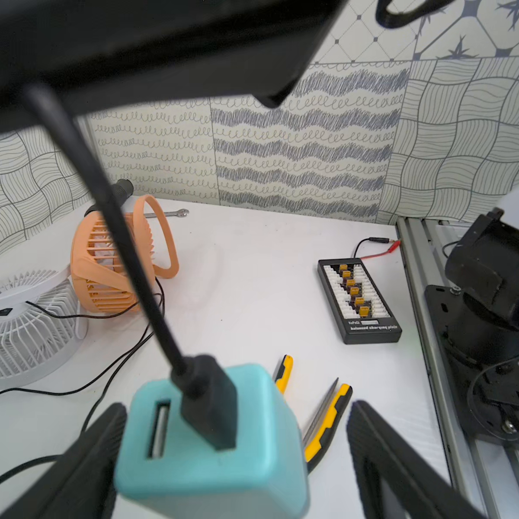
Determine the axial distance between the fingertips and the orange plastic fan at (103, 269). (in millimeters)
231

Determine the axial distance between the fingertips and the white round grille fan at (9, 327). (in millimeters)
190

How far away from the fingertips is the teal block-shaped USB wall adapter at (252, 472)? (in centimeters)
3.0

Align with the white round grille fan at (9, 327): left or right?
left

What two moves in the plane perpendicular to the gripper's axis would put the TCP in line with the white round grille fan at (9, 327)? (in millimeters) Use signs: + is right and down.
-253, 126

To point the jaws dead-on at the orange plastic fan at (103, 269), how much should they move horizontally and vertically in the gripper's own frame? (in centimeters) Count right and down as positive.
-15.7, 8.0

